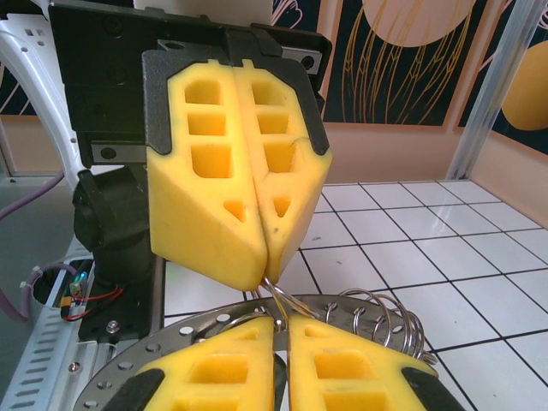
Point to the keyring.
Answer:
[129,354]

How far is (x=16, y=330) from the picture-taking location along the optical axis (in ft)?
1.175

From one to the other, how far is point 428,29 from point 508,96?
25.2 centimetres

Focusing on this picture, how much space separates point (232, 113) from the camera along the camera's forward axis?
0.309ft

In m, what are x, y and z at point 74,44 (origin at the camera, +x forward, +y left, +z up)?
(0.106, 0.063, 0.052)

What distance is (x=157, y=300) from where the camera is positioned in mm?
410

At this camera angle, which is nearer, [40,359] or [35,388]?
[35,388]

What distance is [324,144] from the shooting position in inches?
3.92

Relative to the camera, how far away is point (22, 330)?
14.12 inches

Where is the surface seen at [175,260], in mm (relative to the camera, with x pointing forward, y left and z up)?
(94, 27, -14)

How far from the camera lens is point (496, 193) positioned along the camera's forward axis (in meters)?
0.790

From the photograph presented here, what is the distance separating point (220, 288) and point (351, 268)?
193 mm

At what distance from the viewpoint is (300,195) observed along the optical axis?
88 mm

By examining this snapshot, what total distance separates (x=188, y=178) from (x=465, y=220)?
0.689 m

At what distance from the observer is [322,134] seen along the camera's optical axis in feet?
0.332

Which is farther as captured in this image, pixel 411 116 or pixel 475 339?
pixel 411 116

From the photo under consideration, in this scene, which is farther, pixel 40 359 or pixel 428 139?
pixel 428 139

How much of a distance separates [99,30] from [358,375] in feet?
0.402
